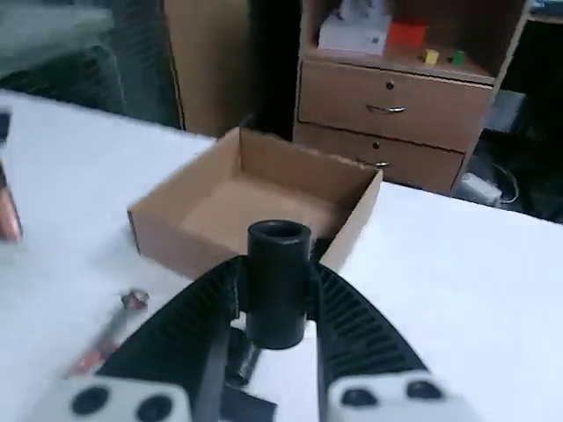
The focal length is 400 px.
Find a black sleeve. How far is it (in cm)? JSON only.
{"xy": [279, 255], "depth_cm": 11.7}
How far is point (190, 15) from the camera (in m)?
1.160
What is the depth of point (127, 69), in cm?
105.4
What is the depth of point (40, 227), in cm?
34.6
